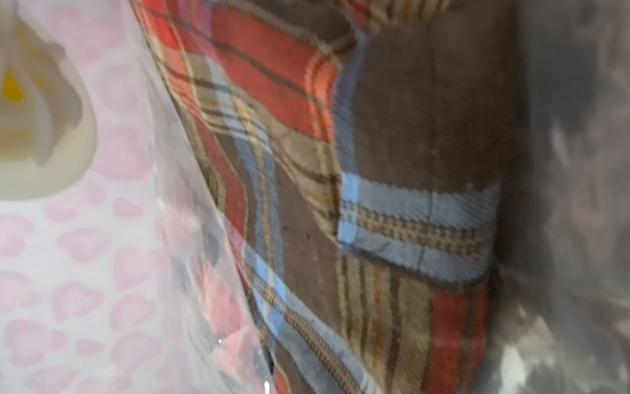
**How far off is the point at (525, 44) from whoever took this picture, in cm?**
7.7 centimeters

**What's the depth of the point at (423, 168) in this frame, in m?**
0.076 meters

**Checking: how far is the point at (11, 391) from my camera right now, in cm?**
71.1 centimeters

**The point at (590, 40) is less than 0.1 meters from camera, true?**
yes

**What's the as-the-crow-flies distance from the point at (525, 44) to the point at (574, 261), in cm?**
4.1 centimeters

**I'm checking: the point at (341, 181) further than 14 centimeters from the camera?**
no

